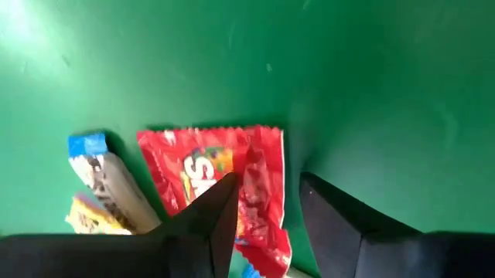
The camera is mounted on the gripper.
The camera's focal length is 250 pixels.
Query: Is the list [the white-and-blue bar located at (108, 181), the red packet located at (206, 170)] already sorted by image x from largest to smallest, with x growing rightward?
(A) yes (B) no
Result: B
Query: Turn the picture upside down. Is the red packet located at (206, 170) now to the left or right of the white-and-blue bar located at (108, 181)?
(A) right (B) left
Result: B
